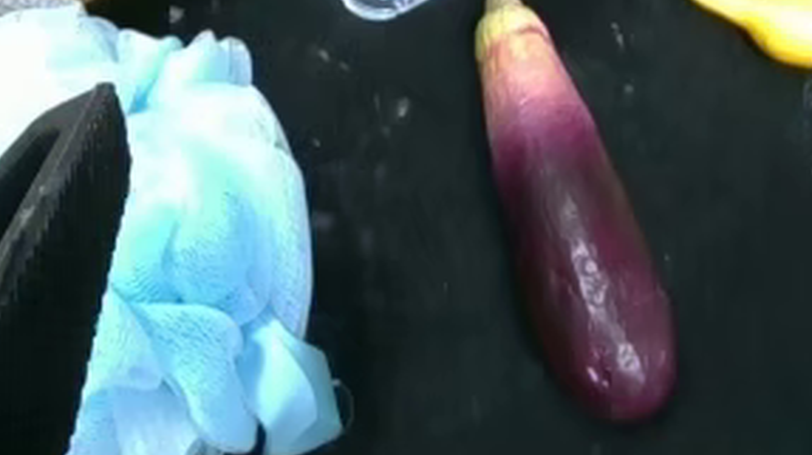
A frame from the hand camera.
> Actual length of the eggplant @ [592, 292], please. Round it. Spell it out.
fifteen centimetres
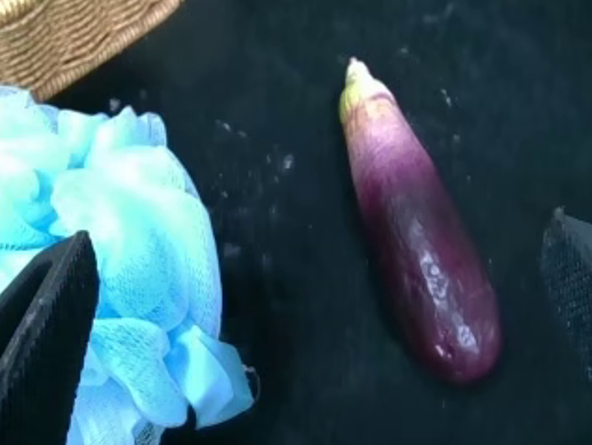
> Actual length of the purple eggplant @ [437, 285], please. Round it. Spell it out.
sixteen centimetres
